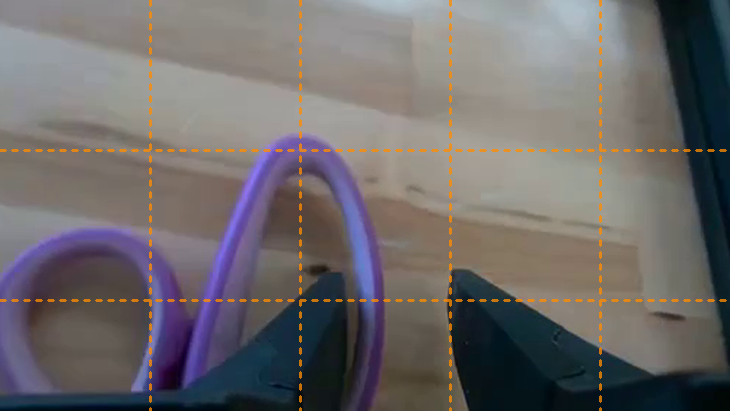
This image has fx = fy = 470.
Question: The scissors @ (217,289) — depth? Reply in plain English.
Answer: It's about 96 mm away.

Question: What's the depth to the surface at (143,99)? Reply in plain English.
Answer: I'd say 113 mm.

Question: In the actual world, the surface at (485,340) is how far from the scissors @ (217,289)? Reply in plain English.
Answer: Best guess: 54 mm.

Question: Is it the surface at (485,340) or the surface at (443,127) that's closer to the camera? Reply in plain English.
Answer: The surface at (485,340) is the nearer one.

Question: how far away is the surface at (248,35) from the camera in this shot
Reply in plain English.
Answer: Estimated at 127 mm.

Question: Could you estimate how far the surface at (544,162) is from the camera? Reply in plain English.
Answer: About 141 mm.

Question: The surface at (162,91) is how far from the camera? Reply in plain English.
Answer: Maybe 115 mm.

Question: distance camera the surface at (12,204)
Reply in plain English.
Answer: It's 97 mm away.

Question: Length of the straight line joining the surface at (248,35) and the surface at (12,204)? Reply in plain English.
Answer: 69 mm

